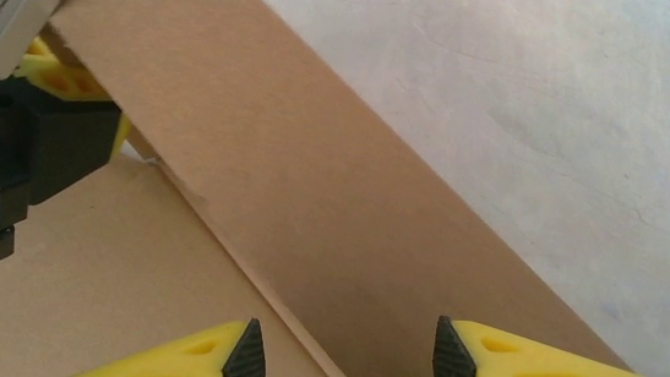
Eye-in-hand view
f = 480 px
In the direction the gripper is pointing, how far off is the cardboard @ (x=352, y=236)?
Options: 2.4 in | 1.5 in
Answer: 1.5 in
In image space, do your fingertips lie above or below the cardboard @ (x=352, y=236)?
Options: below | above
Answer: below
